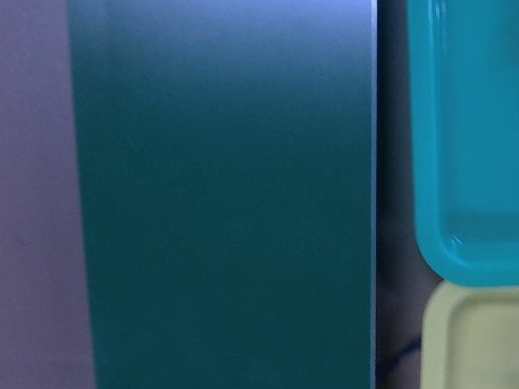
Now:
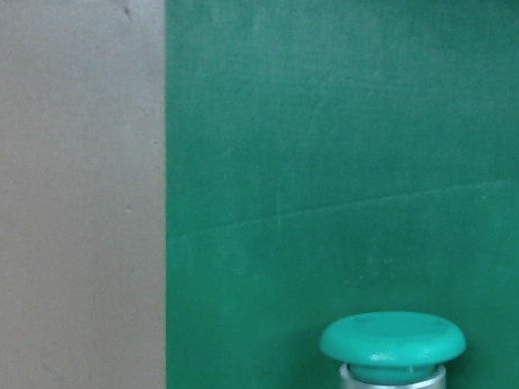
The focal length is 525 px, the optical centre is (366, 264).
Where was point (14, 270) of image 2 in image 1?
out of view
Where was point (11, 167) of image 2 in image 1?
out of view
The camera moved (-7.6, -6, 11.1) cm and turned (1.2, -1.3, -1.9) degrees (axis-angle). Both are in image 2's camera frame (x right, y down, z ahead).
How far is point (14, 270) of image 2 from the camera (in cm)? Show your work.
Match in image 1: out of view, so can't triangulate
Estimated depth ~ 22.7 cm
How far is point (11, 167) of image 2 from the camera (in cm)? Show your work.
Match in image 1: out of view, so can't triangulate
Estimated depth ~ 22.1 cm
